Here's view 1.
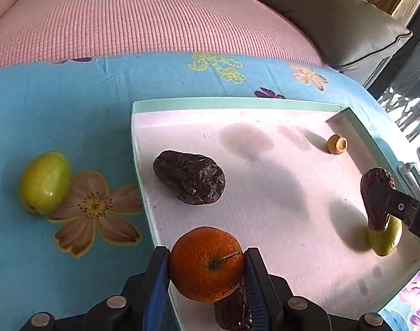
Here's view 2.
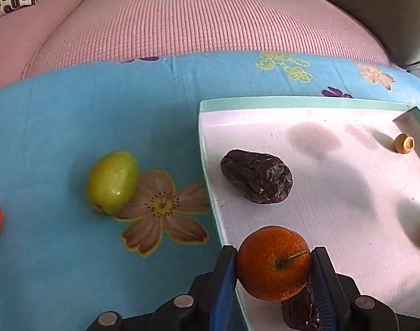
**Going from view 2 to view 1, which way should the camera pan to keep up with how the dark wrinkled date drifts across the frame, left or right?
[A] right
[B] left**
[B]

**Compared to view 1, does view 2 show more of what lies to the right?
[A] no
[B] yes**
[A]

